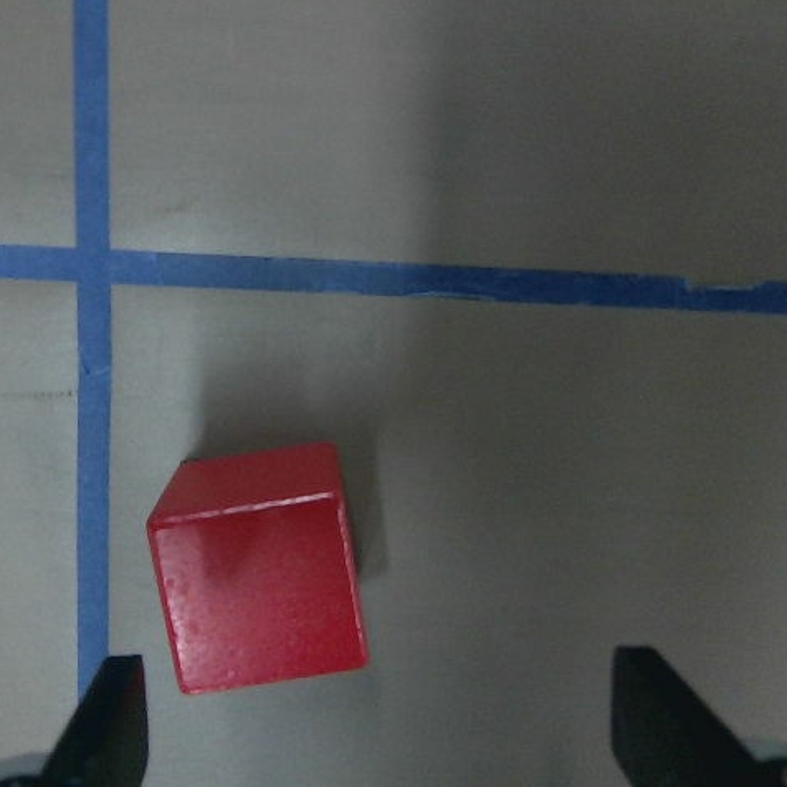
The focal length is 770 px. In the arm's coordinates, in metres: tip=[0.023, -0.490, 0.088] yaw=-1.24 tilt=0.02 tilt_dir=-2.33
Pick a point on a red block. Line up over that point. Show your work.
Red block: pixel (248, 531)
Where the gripper would land: (363, 607)
Offset right in the image: about -0.028 m
Offset up in the image: about 0.020 m
Image right, in the arm's axes = (cos(yaw), sin(yaw)) = (cos(-1.24), sin(-1.24)) = (0.325, -0.946)
Image up, in the arm's axes = (-sin(yaw), cos(yaw)) = (0.946, 0.325)
Move = offset right * image right + offset up * image up = -0.028 * (0.325, -0.946) + 0.020 * (0.946, 0.325) = (0.010, 0.033) m
New position = tip + move = (0.023, -0.490) + (0.010, 0.033) = (0.033, -0.457) m
Distance to move = sqrt(0.010^2 + 0.033^2) = 0.034 m
Lined up before moving (within 0.02 m)? 0.034 >= 0.02, so no
